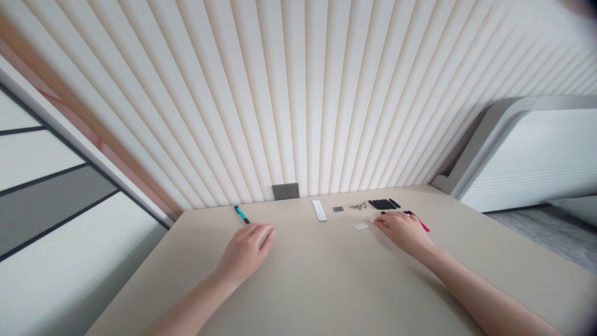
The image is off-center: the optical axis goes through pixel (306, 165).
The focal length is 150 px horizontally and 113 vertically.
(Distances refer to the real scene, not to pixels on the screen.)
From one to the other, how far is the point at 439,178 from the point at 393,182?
0.631 ft

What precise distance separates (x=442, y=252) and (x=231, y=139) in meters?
0.548

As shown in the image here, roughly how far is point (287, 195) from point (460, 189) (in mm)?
629

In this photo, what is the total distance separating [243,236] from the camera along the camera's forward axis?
11.28 inches

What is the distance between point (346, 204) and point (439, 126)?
0.428 m

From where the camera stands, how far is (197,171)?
425 millimetres

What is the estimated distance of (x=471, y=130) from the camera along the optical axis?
47.5 centimetres

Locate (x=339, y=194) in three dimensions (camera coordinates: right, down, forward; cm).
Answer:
(12.5, 14.6, 55.4)

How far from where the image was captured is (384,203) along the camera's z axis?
499mm

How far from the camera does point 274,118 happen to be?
3.034 feet

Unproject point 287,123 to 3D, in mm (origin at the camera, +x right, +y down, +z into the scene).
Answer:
(-118, -356, 950)

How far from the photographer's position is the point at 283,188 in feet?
1.636

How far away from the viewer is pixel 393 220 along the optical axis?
1.145ft

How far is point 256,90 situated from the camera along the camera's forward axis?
2.681 feet

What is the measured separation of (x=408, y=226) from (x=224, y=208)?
20.86 inches

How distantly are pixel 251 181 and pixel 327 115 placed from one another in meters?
0.706

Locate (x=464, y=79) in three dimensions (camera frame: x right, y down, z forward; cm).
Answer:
(38.3, -27.4, 35.7)

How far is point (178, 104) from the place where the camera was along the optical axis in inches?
12.01
